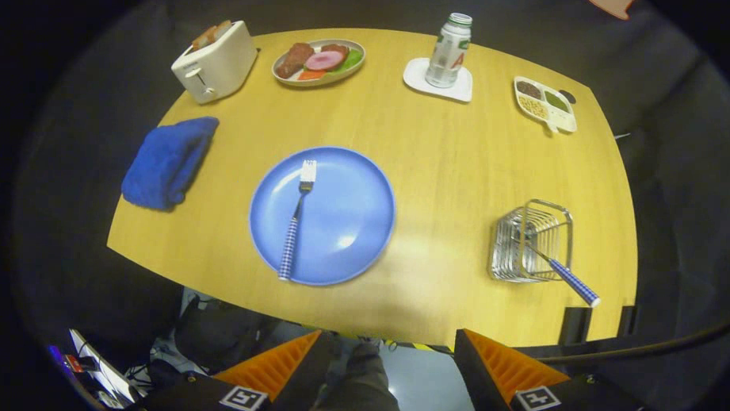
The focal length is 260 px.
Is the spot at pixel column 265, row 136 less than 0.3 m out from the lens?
no
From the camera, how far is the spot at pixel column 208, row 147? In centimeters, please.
43 cm
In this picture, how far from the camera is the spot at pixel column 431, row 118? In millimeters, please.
430 mm
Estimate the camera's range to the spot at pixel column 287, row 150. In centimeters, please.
41 cm
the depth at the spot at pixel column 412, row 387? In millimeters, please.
869 mm
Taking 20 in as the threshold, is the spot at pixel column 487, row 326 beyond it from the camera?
no
